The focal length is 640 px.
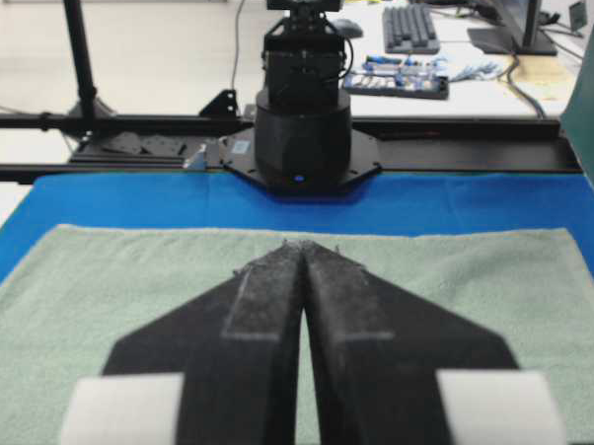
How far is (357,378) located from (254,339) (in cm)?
1.7

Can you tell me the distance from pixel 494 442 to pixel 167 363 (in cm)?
4.2

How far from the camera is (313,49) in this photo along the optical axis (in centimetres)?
60.6

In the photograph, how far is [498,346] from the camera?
85mm

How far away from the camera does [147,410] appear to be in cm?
7.7

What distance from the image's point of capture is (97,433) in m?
0.08

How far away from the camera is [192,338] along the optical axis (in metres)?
0.09

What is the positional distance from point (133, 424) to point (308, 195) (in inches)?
23.27

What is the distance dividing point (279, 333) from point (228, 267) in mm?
471

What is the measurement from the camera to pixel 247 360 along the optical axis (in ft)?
0.27

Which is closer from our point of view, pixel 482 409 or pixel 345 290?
pixel 482 409

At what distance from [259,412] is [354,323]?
24 millimetres

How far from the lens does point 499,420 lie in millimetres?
77

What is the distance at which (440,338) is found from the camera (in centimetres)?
8.9

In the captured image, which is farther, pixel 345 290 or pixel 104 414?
pixel 345 290

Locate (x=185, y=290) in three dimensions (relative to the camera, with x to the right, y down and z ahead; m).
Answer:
(-0.093, 0.057, 0.535)

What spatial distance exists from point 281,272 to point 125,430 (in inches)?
2.11

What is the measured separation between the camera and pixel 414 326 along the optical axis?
9.4cm

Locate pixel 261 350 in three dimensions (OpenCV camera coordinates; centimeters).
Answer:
(-0.5, 1.7, 8.7)

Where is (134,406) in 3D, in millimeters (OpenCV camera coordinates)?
(-20, 22, 77)
